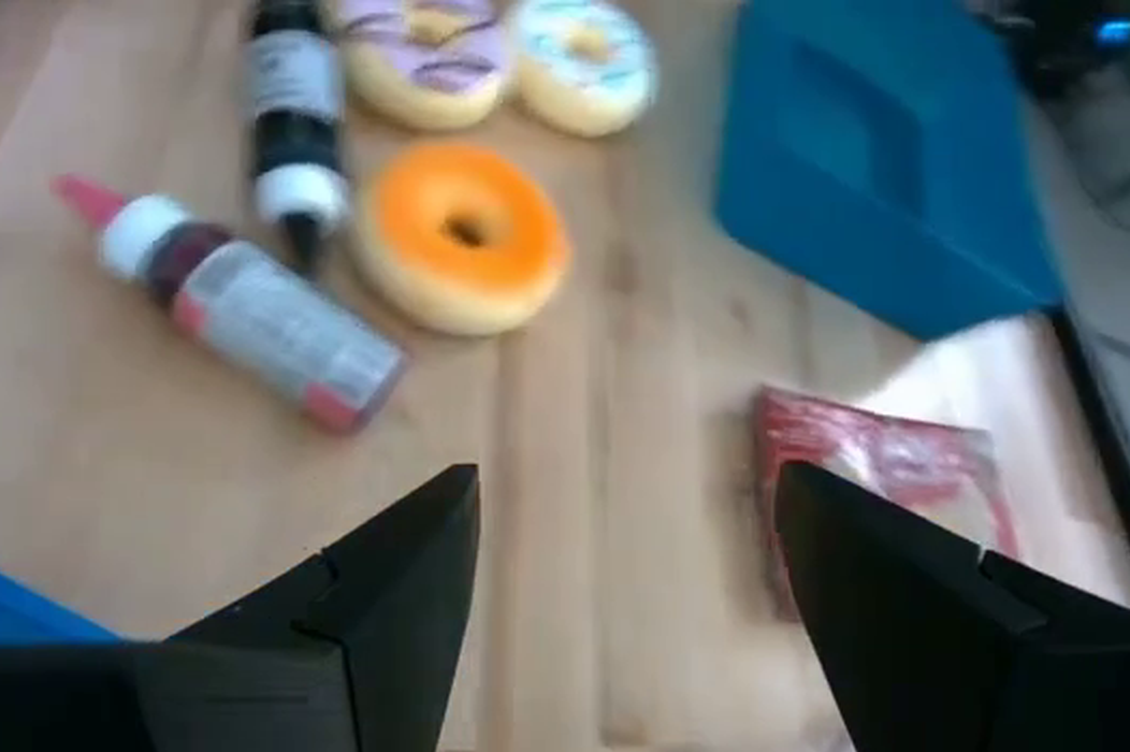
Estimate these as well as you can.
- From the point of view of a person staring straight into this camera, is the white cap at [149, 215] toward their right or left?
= right
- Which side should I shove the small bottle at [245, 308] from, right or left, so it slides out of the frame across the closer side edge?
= right
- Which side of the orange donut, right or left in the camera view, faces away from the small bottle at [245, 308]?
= right
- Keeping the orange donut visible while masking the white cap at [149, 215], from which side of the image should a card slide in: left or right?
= left
